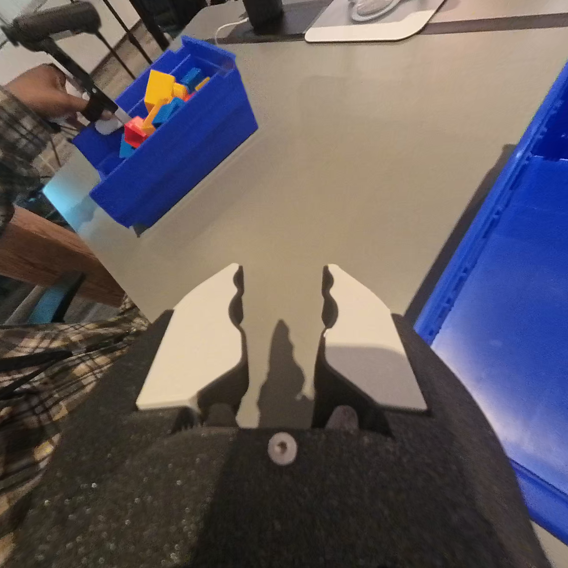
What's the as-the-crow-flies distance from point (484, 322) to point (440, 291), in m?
Roughly 0.108 m.
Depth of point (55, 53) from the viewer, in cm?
Roughly 35.8 cm.
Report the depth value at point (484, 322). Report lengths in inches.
Roughly 7.8 in.
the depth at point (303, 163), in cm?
Roughly 34.7 cm.
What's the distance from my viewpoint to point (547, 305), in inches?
Roughly 7.4 in.
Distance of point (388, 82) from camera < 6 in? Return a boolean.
False
